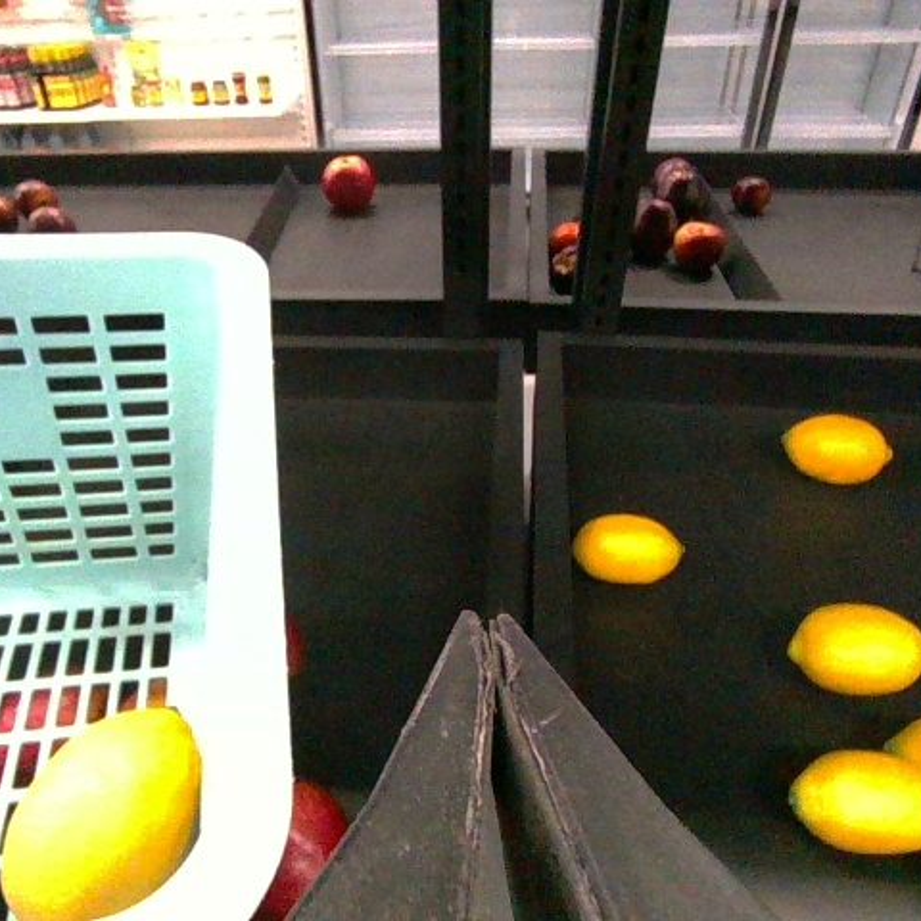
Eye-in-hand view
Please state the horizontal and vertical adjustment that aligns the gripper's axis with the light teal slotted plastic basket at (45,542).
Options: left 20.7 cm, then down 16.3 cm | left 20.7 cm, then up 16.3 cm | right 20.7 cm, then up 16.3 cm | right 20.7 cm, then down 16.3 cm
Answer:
left 20.7 cm, then down 16.3 cm
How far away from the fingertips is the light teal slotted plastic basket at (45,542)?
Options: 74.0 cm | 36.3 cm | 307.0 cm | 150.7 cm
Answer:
36.3 cm
